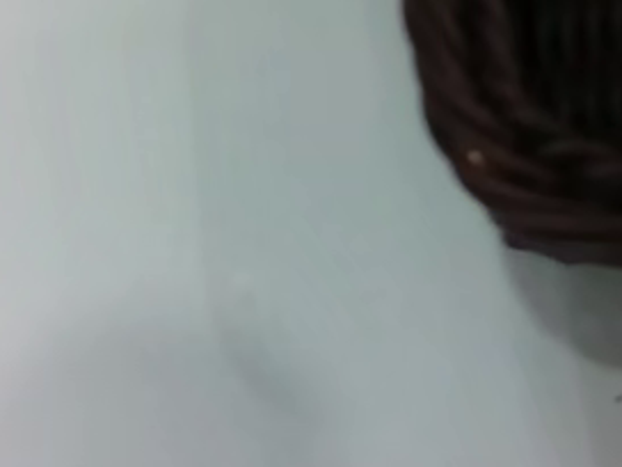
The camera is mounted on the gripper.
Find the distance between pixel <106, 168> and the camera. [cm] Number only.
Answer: 30.4
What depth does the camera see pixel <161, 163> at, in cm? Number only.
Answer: 30.4
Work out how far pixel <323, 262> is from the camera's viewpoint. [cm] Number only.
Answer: 30.1
